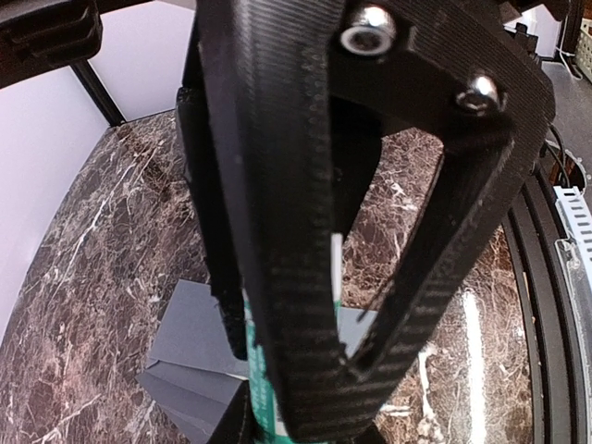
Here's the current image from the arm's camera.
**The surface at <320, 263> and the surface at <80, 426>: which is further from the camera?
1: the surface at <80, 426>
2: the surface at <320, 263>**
1: the surface at <80, 426>

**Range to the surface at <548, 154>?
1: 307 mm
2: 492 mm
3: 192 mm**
1: 307 mm

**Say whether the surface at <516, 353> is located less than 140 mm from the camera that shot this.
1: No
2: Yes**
1: No

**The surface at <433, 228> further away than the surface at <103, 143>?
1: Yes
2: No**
2: No

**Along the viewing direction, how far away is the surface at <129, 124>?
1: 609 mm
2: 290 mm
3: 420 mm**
1: 609 mm

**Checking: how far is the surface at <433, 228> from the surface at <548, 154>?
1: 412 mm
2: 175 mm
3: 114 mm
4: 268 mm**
1: 412 mm

